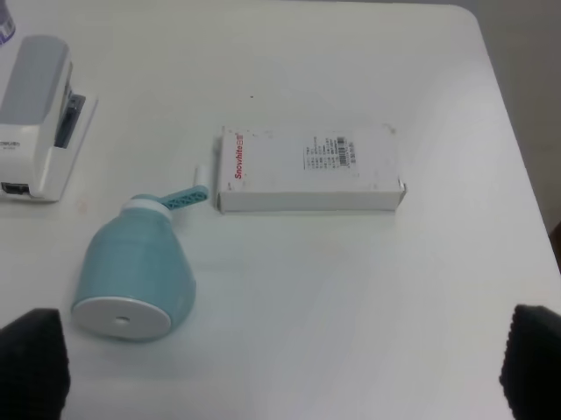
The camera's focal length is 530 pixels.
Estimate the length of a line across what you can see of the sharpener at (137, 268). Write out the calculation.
Real span ≈ 10.0 cm
Edges: (128, 340), (147, 194)
Span in the image = √((147 − 128)² + (340 − 194)²) = 147 px
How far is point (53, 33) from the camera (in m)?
0.589
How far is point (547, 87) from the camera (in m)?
0.793
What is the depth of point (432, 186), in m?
0.470
